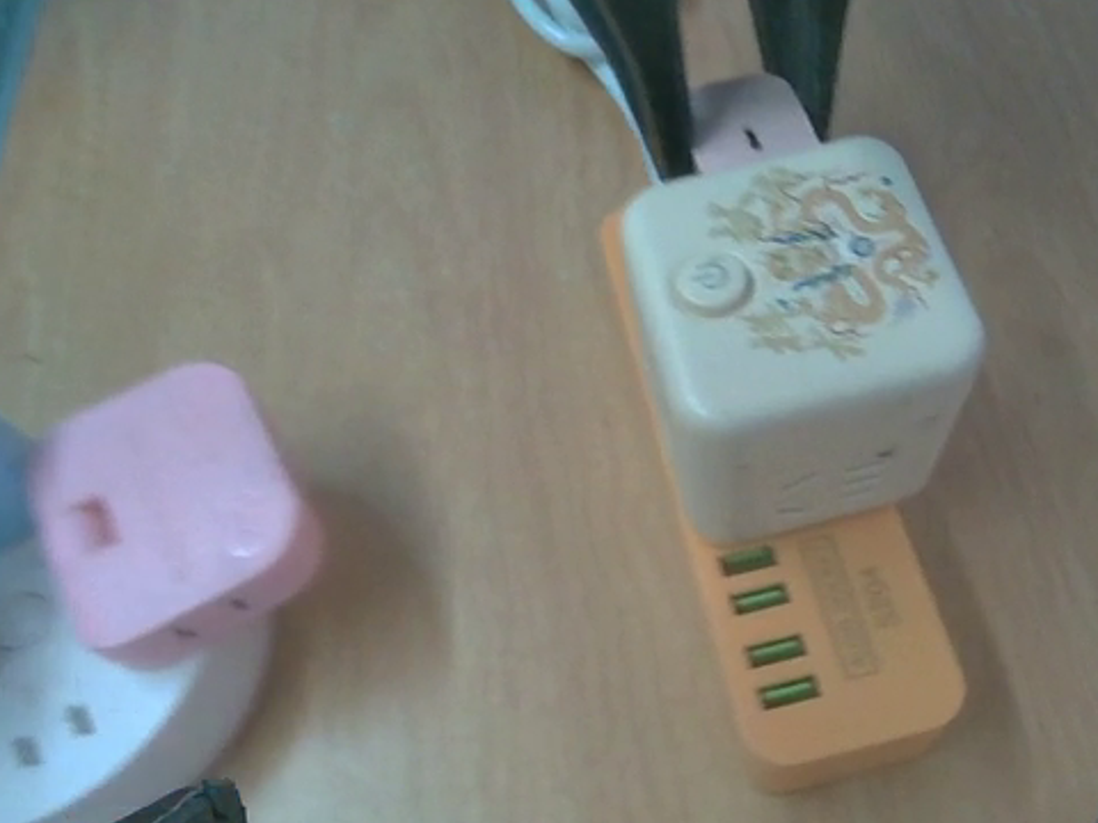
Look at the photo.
**how wide the pink plug is?
A: 4 inches
B: 2 inches**
B

**how wide the cream cube socket seen at (810, 328) is?
A: 5 inches
B: 10 inches
C: 2 inches
D: 1 inch**
C

**camera to the orange power strip distance pls
A: 15 inches
B: 7 inches**
B

**At what distance from the camera does the cream cube socket seen at (810, 328) appear?
A: 3 inches
B: 6 inches**
B

**How far does the cream cube socket seen at (810, 328) sit from the orange power strip seen at (840, 670)?
A: 6 inches
B: 3 inches**
B

